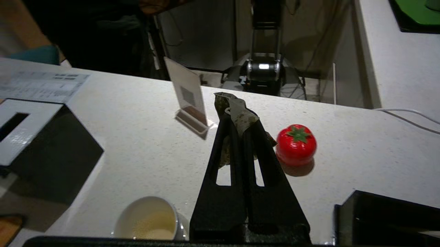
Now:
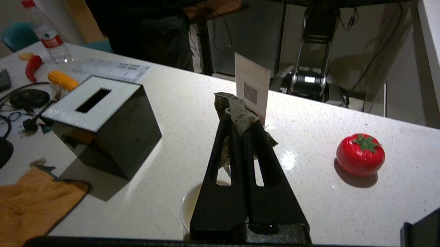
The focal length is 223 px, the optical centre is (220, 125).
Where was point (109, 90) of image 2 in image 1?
[27, 114]
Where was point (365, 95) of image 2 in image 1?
[320, 74]
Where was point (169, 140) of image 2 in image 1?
[112, 154]
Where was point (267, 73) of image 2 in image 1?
[197, 77]
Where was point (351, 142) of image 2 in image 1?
[285, 135]
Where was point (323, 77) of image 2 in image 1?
[277, 63]
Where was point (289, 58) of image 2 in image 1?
[245, 45]
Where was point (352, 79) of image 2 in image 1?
[306, 60]
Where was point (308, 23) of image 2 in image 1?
[255, 10]
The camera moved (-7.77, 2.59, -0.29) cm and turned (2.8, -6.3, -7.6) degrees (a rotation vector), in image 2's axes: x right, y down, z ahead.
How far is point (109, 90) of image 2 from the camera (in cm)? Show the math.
Same point in image 1: (27, 114)
Lens distortion: small
Corrected for the turn = (27, 114) rotated by (-2.8, 6.3, 7.6) degrees = (69, 104)
Disparity in x = 69 - 109 = -40 px
Pixels from centre = 69 - 220 = -151 px
Depth = (focal length × move right - pixels from centre × move ahead) / disparity = (223 × (-7.77) - (-151) × (-0.29)) / (-40) = (-1732.71 - 43.79) / (-40) = -1776.5 / (-40) = 44.4 cm
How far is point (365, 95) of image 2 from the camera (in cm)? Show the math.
Same point in image 1: (320, 74)
Lens distortion: small
Corrected for the turn = (320, 74) rotated by (-2.8, 6.3, 7.6) degrees = (356, 99)
Disparity in x = 356 - 365 = -9 px, too small to triangulate
Estimated depth ≈ 161.5 cm
